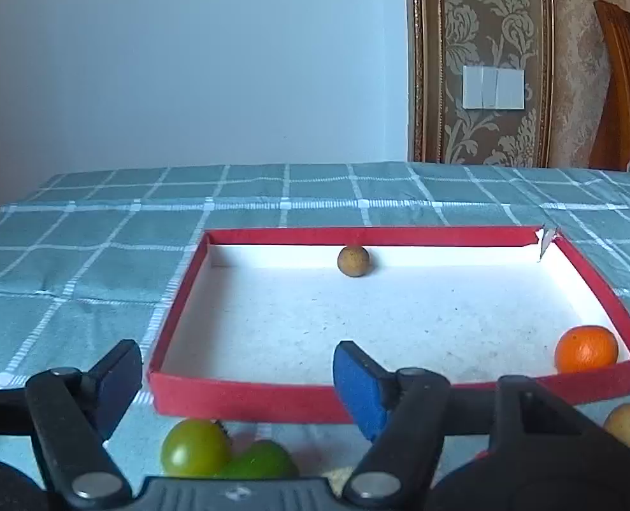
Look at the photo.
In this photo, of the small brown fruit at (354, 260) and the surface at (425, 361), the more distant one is the small brown fruit at (354, 260).
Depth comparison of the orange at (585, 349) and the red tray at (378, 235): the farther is the red tray.
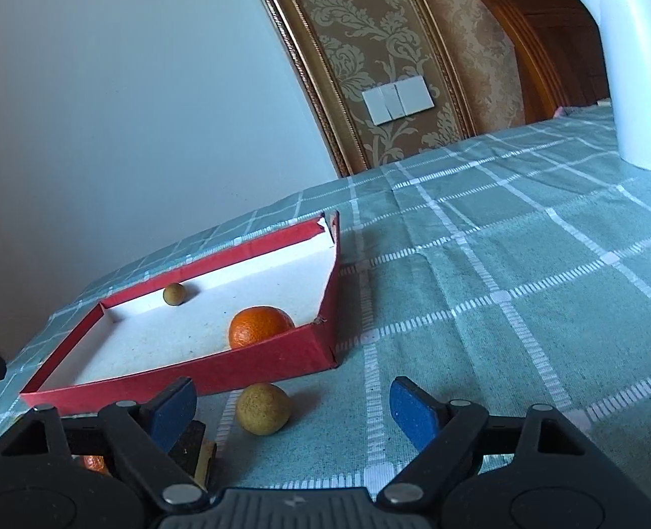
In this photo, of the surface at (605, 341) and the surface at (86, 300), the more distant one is the surface at (86, 300).
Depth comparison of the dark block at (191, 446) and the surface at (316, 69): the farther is the surface at (316, 69).
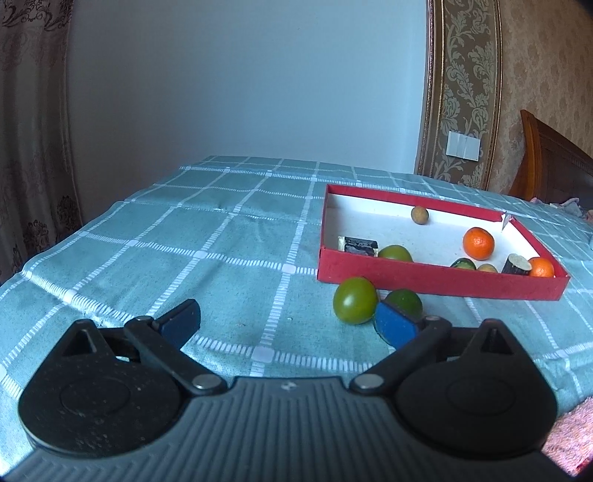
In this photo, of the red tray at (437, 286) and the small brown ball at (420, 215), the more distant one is the small brown ball.
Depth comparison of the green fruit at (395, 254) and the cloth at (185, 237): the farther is the cloth.
